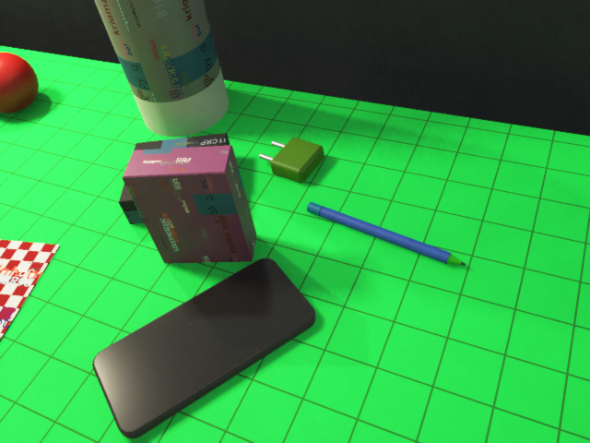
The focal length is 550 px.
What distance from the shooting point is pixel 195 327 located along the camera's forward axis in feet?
1.21

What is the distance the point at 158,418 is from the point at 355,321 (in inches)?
5.44

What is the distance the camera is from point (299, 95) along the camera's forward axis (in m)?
0.55

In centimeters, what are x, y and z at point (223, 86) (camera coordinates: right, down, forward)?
(-7.0, -13.2, 53.6)

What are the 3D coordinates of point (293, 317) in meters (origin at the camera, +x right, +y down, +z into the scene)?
(-0.001, 0.064, 0.364)

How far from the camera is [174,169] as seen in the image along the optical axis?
35.3 cm

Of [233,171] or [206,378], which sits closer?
[206,378]

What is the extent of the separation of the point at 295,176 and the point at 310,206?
37 millimetres

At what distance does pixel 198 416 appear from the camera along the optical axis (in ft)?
1.10

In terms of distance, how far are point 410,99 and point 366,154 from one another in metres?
0.14

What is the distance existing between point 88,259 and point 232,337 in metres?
0.15

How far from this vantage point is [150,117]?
1.710 feet

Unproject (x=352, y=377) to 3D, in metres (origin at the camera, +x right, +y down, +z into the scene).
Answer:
(0.036, 0.097, 0.339)

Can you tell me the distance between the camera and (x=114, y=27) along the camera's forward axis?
0.45 meters

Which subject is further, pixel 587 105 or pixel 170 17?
pixel 587 105

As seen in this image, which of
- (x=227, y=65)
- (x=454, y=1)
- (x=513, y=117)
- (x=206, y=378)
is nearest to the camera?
(x=206, y=378)

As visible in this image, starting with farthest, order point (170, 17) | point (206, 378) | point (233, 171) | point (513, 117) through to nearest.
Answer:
point (513, 117) → point (170, 17) → point (233, 171) → point (206, 378)

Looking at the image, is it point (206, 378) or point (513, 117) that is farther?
point (513, 117)

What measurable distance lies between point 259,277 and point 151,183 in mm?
100

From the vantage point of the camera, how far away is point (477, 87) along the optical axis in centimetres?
54.0

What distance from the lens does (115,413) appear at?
0.34 meters

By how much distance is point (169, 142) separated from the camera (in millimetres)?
479

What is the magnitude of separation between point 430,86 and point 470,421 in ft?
1.17
